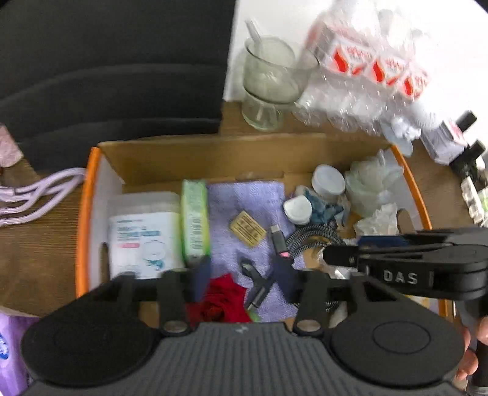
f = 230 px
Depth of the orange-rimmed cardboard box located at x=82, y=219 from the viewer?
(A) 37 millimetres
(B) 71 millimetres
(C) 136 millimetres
C
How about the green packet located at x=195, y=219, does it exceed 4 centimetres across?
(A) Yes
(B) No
B
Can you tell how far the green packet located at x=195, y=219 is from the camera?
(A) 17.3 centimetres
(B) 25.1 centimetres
A
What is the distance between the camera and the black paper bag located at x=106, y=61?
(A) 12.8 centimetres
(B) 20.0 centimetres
A
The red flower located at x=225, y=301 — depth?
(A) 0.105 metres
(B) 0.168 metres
B
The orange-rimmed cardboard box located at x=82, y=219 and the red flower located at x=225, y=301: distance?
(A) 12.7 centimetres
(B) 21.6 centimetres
A
